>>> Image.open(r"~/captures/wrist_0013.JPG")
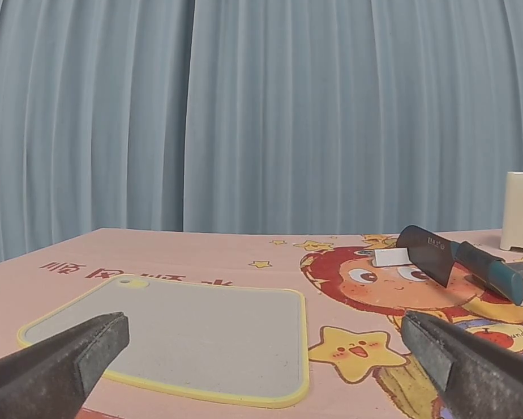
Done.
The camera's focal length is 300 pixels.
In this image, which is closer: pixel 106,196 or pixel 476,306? Pixel 476,306
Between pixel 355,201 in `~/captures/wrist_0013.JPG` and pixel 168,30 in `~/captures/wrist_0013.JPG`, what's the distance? 42.6 inches
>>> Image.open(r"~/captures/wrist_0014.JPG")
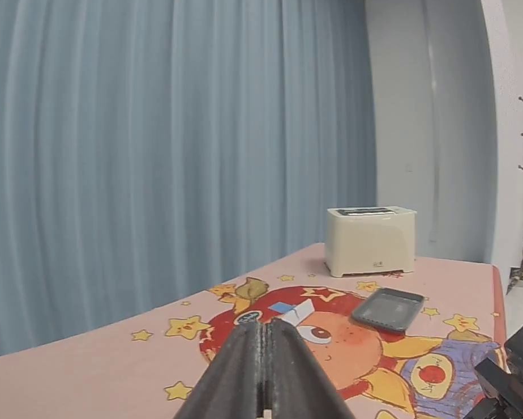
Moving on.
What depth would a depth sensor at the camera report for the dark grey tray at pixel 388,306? 22.1 inches
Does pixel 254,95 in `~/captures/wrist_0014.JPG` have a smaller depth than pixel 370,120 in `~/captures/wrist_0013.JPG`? No
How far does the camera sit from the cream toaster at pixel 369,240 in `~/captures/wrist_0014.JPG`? 28.4 inches
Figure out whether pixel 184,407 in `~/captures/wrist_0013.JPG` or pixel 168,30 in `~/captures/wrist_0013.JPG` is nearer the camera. Pixel 184,407 in `~/captures/wrist_0013.JPG`
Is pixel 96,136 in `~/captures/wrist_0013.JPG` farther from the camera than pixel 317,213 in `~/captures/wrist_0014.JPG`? No
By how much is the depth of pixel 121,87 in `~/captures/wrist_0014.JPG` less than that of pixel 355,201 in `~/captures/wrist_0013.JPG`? 10.5 inches
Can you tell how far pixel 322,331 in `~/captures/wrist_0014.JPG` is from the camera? 19.8 inches
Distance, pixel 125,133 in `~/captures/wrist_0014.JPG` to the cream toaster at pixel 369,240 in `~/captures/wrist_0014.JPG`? 33.9 inches
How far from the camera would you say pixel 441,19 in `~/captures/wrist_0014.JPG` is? 85.3 inches
